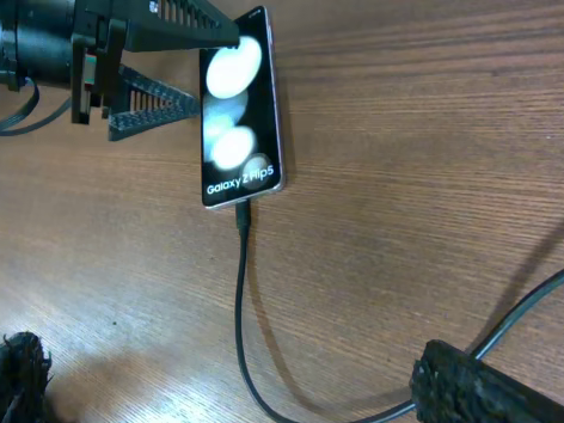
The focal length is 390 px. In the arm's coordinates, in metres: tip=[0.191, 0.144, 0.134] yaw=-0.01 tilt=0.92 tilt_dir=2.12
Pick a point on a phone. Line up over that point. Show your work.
Phone: at (241, 145)
Going straight down, the gripper lands at: (388, 348)
Error right in the image ≈ -0.092 m
Error up in the image ≈ 0.145 m
Image right, in the arm's axes = (cos(yaw), sin(yaw)) = (cos(-0.01), sin(-0.01)) = (1.000, -0.010)
Image up, in the arm's axes = (-sin(yaw), cos(yaw)) = (0.010, 1.000)
Move = error right × image right + error up × image up = -0.092 × (1.000, -0.010) + 0.145 × (0.010, 1.000) = (-0.091, 0.146) m
New position = tip + move = (0.191, 0.144) + (-0.091, 0.146) = (0.100, 0.290) m
Length of the move = √((-0.091)² + 0.146²) = 0.172 m
Lined up to begin with (within 0.02 m)? 0.172 ≥ 0.02, so no
